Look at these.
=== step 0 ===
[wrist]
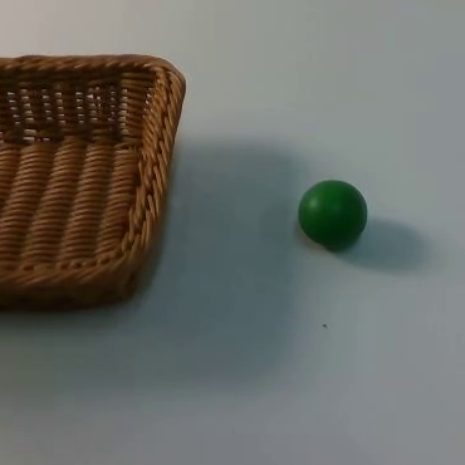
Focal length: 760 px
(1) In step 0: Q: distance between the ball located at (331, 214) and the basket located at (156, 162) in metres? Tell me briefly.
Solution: 0.118 meters
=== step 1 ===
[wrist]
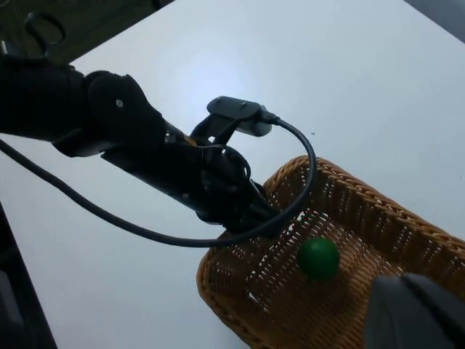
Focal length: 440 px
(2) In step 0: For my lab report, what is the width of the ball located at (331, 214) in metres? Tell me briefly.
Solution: Probably around 0.044 meters.
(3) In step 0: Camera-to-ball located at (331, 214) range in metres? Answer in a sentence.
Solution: Its depth is about 0.478 meters.
